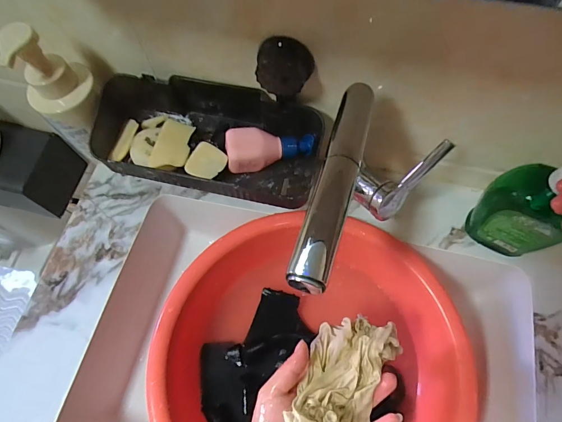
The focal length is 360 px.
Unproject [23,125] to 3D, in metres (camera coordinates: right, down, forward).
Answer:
(-0.438, -0.146, 0.615)

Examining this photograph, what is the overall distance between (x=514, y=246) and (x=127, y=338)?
0.504 metres

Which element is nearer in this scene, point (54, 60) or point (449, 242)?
point (54, 60)

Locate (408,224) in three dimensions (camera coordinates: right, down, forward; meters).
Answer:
(0.169, 0.017, 0.477)

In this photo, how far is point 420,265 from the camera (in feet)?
1.446

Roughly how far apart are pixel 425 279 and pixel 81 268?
0.428 m

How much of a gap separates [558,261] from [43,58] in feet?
2.046

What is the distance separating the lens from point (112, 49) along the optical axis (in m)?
0.399

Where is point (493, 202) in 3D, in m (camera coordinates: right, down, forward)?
(0.238, -0.010, 0.404)

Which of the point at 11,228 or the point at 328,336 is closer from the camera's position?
the point at 328,336

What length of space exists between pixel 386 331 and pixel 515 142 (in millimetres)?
254

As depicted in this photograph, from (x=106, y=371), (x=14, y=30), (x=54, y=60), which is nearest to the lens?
(x=14, y=30)

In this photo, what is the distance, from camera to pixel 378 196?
387 millimetres

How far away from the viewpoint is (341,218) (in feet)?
0.875

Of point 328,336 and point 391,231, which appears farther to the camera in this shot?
point 391,231

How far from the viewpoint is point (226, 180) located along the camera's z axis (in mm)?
427

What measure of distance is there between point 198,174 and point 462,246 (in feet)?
1.120

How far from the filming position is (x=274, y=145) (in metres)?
0.415

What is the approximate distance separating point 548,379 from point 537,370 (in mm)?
13

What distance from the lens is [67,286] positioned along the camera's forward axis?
0.451 meters

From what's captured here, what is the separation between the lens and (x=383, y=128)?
0.419 m

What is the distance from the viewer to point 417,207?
482mm

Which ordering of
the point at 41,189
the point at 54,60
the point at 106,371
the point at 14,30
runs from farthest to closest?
the point at 41,189 → the point at 106,371 → the point at 54,60 → the point at 14,30
